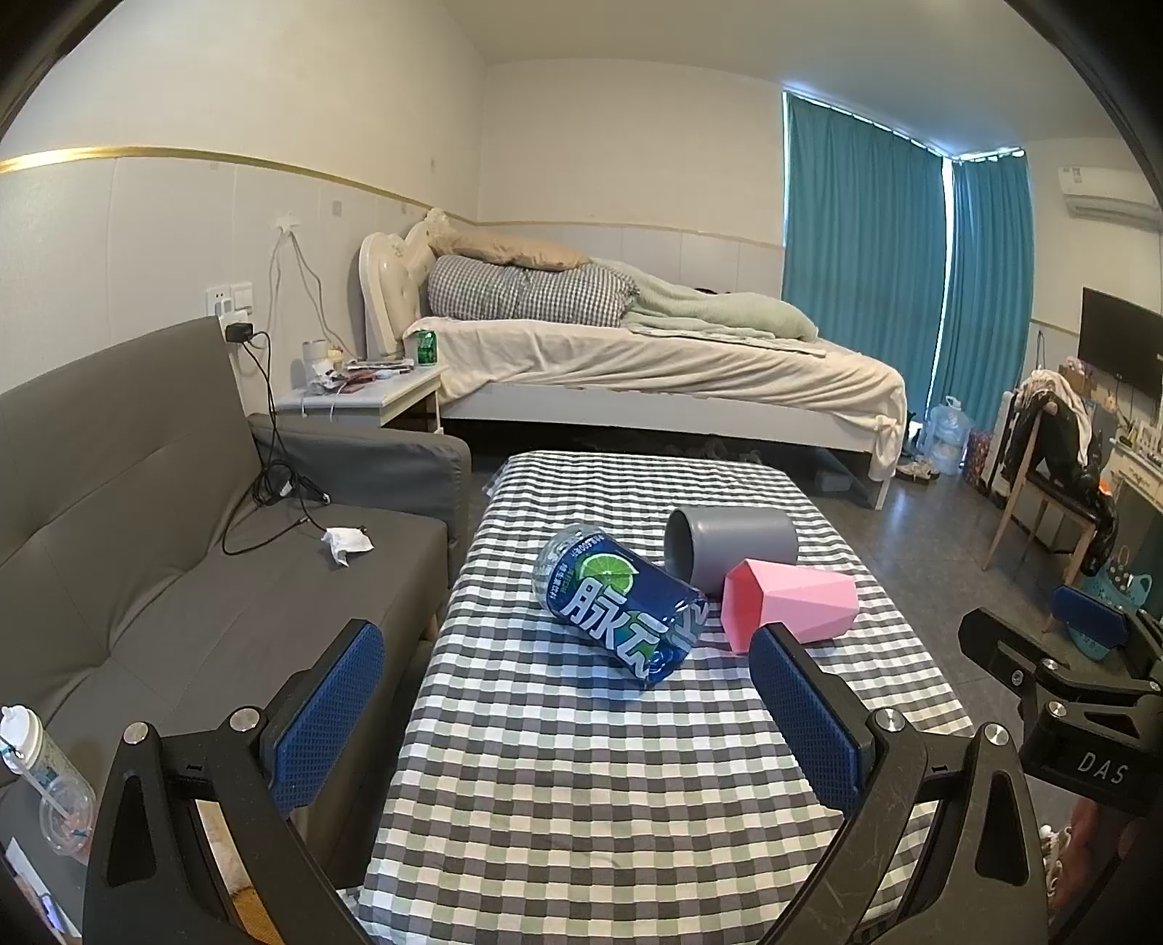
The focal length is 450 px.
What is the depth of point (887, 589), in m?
1.129
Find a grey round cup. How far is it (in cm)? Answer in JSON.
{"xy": [730, 554], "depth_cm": 32.5}
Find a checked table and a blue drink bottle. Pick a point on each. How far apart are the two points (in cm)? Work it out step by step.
Checked table: pixel (618, 762), depth ≈ 21.9 cm
Blue drink bottle: pixel (622, 603), depth ≈ 26.1 cm
Gap in the image plane ≈ 8.6 cm
Depth gap = 26.1 − 21.9 = 4.2 cm
Total distance = √(gap in the image plane² + depth gap²) = √(8.6² + 4.2²) = 9.6 cm
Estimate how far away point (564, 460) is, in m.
0.607
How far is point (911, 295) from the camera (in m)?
2.409
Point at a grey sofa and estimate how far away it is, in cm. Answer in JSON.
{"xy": [182, 552], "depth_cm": 62.1}
